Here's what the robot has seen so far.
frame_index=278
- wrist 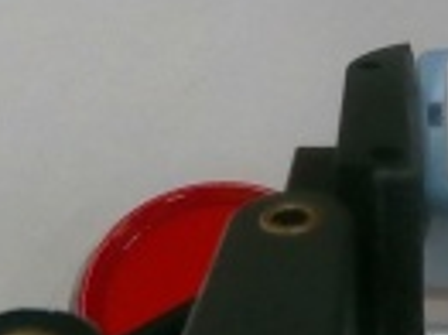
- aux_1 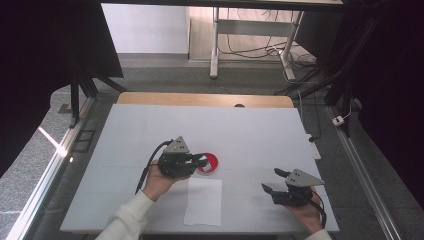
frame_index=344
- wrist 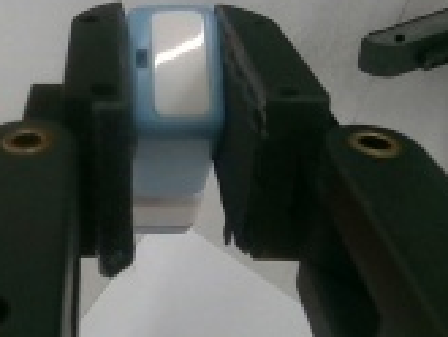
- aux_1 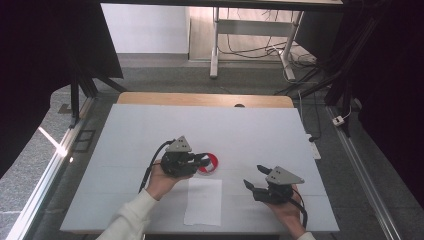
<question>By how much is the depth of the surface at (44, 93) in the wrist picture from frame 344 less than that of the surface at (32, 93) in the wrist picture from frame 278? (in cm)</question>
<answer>19.4</answer>
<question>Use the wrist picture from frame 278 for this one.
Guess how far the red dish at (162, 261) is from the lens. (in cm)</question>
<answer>22.7</answer>
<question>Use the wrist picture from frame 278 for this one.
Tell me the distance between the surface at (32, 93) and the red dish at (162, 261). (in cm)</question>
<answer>9.4</answer>
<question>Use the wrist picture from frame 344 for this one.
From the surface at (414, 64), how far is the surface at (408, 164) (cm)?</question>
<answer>15.0</answer>
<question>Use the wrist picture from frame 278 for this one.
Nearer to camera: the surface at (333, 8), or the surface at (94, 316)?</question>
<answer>surface at (94, 316)</answer>
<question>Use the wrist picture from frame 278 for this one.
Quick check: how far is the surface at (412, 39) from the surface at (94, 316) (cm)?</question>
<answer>16.5</answer>
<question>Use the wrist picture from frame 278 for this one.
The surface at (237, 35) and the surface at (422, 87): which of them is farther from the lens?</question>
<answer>surface at (237, 35)</answer>
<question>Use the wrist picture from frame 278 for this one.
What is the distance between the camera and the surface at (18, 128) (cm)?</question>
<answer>27.8</answer>
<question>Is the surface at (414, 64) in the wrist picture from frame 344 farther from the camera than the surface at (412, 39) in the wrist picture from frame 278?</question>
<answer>No.</answer>
